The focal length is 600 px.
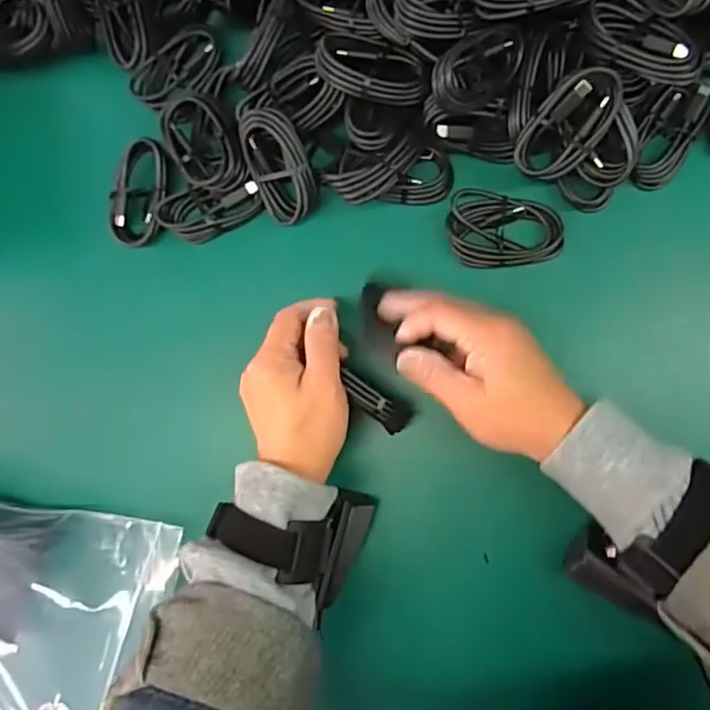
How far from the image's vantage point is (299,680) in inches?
12.87

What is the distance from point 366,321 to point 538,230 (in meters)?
0.134

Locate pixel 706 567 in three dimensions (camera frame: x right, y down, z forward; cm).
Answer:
(17.3, 10.5, 28.5)

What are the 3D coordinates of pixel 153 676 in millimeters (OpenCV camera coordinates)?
(-97, 156, 317)

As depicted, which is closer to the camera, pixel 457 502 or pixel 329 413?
pixel 329 413

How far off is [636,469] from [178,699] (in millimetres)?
251

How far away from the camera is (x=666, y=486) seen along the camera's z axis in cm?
29.9

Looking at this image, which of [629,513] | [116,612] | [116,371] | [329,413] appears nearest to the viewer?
[629,513]

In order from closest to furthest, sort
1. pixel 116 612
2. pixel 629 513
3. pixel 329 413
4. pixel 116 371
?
pixel 629 513 < pixel 329 413 < pixel 116 612 < pixel 116 371

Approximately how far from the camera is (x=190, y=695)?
0.305m

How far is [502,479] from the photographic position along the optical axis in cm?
41.0

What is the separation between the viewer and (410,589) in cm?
41.4

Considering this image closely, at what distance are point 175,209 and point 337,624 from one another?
307 millimetres

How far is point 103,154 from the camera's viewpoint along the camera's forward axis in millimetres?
518

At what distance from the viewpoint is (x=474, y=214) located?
39.8 centimetres

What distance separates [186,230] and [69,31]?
0.576 ft

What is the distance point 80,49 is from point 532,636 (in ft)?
1.754

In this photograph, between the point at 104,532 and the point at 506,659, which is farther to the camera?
the point at 104,532

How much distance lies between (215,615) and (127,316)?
1.047ft

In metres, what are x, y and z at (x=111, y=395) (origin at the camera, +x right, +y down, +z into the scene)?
(-0.213, 0.034, 0.562)

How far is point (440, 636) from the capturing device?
40.3cm

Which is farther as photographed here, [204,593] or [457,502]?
[457,502]

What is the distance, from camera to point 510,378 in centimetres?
32.6
